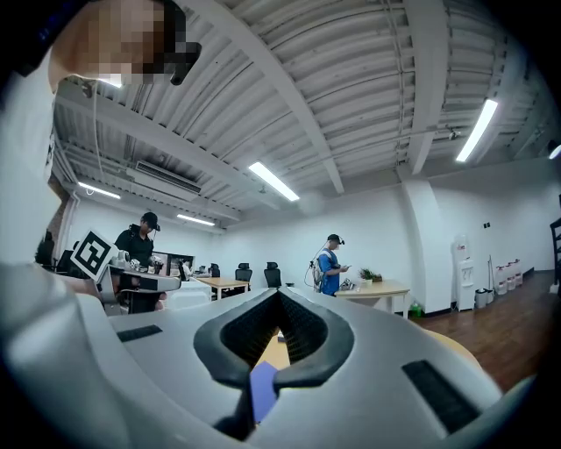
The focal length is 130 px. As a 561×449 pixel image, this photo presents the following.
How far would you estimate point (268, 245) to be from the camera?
3.697 meters

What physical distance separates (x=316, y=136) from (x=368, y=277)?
2.318 m

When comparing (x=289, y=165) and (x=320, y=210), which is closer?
(x=289, y=165)

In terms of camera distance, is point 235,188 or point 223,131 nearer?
point 223,131

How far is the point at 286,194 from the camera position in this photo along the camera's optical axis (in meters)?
2.342

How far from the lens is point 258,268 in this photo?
3729 mm

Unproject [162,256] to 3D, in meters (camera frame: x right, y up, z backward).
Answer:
(-3.989, -1.178, -3.614)

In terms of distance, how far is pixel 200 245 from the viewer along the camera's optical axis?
477.4cm

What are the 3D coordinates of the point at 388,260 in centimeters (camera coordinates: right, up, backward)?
(211.8, -74.2, -205.8)

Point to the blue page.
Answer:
(263, 390)

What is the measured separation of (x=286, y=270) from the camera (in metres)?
3.230

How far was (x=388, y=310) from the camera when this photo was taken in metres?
1.757

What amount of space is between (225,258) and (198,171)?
10.725 feet

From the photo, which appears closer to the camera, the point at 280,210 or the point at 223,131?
the point at 223,131

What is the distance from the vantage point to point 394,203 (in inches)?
85.79

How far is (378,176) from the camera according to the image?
241.4cm

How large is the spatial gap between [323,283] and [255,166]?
191.0 cm

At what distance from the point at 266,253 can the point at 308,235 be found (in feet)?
4.379
